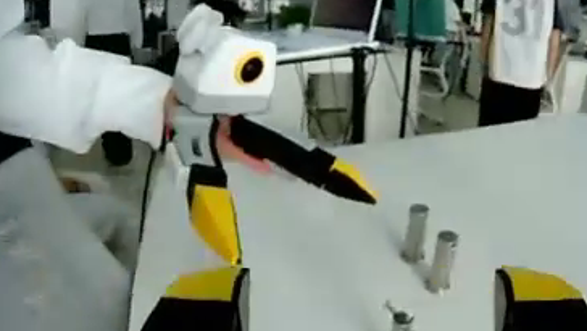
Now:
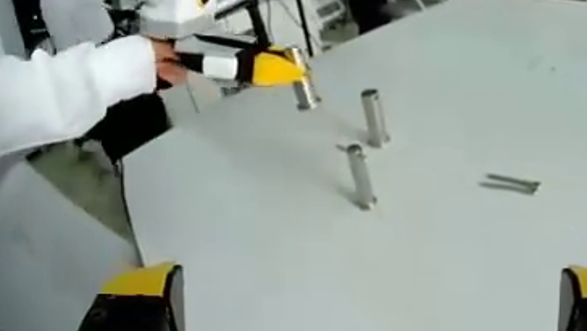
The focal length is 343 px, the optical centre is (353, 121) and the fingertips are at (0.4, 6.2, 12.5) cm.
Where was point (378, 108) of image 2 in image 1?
[450, 255]
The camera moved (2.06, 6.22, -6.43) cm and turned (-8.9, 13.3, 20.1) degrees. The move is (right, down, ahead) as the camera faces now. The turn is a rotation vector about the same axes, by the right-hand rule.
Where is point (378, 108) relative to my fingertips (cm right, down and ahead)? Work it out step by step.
Match in image 1: (450, 255)
Lens distortion: too large to triangulate
Estimated depth: about 36.8 cm
Right of the camera = (x - centre x) * depth / focal length = (378 - 353) * 36.8 / 343 = 2.7 cm
Down from the camera = (y - centre y) * depth / focal length = (108 - 121) * 36.8 / 343 = -1.4 cm
Offset = (right, down, depth) - fingertips = (2.7, -1.4, 36.8) - (0.4, 6.2, 12.5) = (2.3, -7.6, 24.3) cm
If I closed now, would that point be between the fingertips? no
